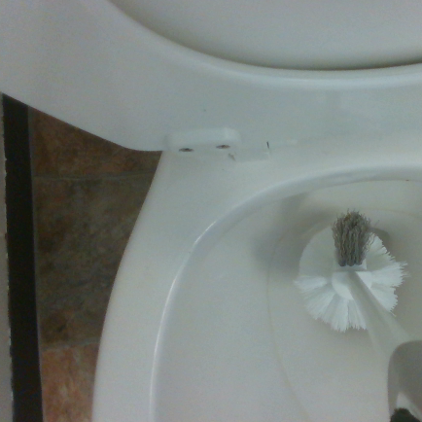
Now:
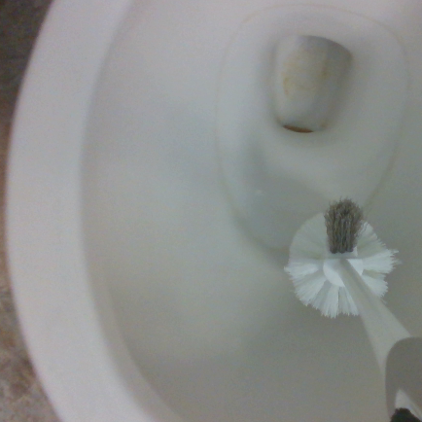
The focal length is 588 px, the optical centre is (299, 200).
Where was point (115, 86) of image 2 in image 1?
[174, 377]
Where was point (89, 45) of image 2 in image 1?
[146, 359]
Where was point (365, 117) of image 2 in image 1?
[415, 293]
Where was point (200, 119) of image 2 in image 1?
[257, 343]
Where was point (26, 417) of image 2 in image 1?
out of view
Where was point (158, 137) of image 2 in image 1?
[222, 386]
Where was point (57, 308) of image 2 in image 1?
out of view
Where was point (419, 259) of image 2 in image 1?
out of view
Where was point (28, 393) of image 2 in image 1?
out of view
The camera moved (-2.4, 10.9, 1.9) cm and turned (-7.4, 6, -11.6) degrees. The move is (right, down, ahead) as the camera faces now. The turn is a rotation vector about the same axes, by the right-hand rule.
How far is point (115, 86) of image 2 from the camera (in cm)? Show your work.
In image 1: (174, 377)
Lens distortion: small
With the camera's turn undone = (174, 377) rotated by (7.4, -6, 11.6) degrees = (87, 267)
Disparity in y = 267 - 86 = 181 px
Pixels from centre = 267 - 200 = 67 px
Depth = (focal length * move down - pixels from centre * move ahead) / disparity = (588 * 10.9 - 67 * 1.9) / 181 = (6409.2 - 127.3) / 181 = 6281.9 / 181 = 34.7 cm
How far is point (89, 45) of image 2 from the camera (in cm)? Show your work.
In image 1: (146, 359)
Lens distortion: small
With the camera's turn undone = (146, 359) rotated by (7.4, -6, 11.6) degrees = (61, 244)
Disparity in y = 244 - 45 = 199 px
Pixels from centre = 244 - 200 = 44 px
Depth = (focal length * move down - pixels from centre * move ahead) / disparity = (588 * 10.9 - 44 * 1.9) / 199 = (6409.2 - 83.6) / 199 = 6325.6 / 199 = 31.8 cm
